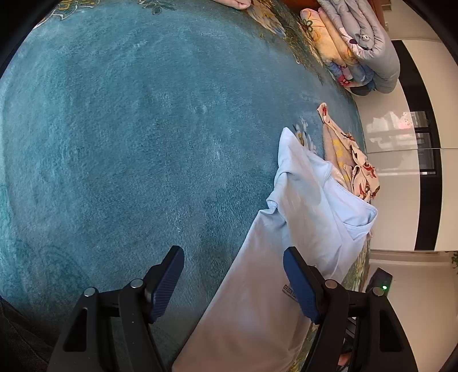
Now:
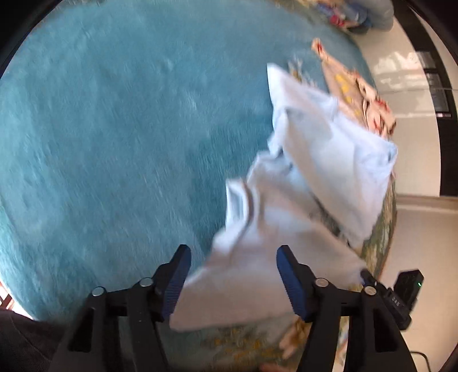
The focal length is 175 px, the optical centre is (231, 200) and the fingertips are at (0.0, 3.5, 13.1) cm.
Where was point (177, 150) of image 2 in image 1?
[198, 194]
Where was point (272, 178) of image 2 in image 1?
[267, 232]
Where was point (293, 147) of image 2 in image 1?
[287, 205]
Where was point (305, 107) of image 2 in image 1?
[303, 170]
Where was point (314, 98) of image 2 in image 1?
[311, 162]
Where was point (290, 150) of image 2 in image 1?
[284, 208]
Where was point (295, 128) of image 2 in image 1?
[291, 189]
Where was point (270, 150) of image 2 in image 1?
[269, 206]
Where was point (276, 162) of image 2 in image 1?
[272, 218]
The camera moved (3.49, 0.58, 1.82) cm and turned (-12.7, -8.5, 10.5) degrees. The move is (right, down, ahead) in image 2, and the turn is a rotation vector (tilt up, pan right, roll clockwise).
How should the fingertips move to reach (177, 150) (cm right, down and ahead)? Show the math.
In image 1: (198, 194)
Lens distortion: small
With the camera's turn undone = (198, 194) rotated by (12.7, 8.5, -10.5) degrees = (220, 159)
Disparity in x = 220 - 177 = 43 px
Pixels from centre = 220 - 231 = -11 px
Depth = (focal length · move right - pixels from centre · move ahead) / disparity = (175 · 3.49 - (-11) · 1.82) / 43 = (610.75 - (-20.02)) / 43 = 630.77 / 43 = 14.7 cm
Right of the camera ≈ -4.8 cm
Down from the camera ≈ -4.4 cm
From the fingertips = (right, down, depth) - fingertips = (-4.8, -4.4, 14.7) - (0.0, 3.5, 13.1) = (-4.8, -7.9, 1.6) cm
Between the fingers? no
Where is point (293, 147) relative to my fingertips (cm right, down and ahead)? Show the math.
In image 1: (287, 205)
Lens distortion: too large to triangulate
Estimated depth ≈ 18.9 cm
Right of the camera ≈ 7.3 cm
Down from the camera ≈ -6.3 cm
From the fingertips = (right, down, depth) - fingertips = (7.3, -6.3, 18.9) - (0.0, 3.5, 13.1) = (7.3, -9.8, 5.8) cm
Between the fingers? no
